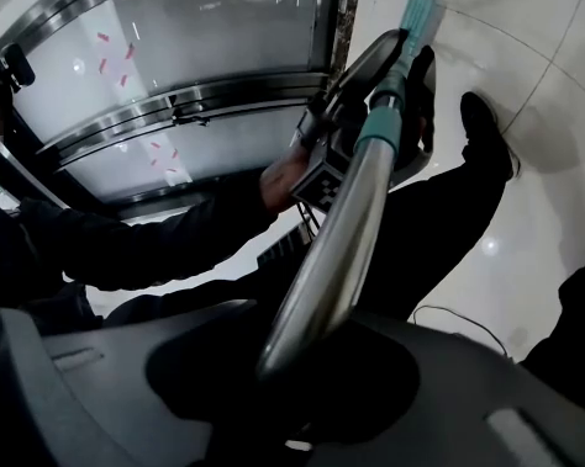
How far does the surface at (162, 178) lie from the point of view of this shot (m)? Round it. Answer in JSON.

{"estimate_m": 1.49}

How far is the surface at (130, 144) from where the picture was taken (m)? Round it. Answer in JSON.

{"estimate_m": 1.06}

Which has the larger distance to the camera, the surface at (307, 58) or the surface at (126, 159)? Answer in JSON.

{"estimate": "surface at (126, 159)"}

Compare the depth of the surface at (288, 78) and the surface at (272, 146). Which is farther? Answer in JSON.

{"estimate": "surface at (272, 146)"}

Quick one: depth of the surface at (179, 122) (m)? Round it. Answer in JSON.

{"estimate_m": 1.02}

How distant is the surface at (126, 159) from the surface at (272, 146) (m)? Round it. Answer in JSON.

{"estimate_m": 1.30}

